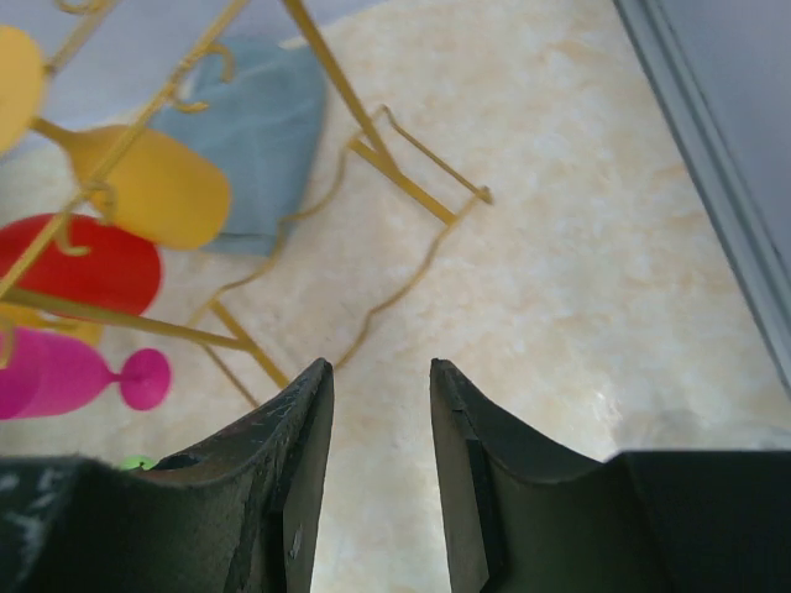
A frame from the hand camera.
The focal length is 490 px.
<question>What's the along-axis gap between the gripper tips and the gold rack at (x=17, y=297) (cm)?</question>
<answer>9.3</answer>
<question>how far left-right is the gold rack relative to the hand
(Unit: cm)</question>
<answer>left: 20.7</answer>
